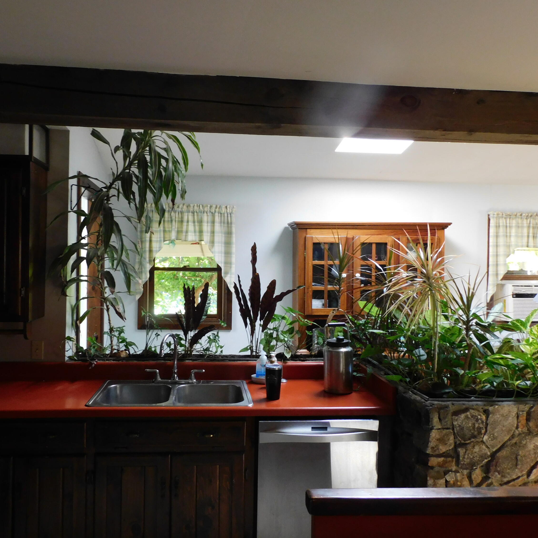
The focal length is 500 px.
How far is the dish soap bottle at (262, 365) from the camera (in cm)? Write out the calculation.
Endpoints: (263, 351), (259, 377)
Physical size ≈ 16.4 cm
Apparent size = √((263 − 259)² + (377 − 351)²) = 26 px
Depth = focal length × physical size / apparent size = 500 × 16.4 / 26 = 315.4 cm
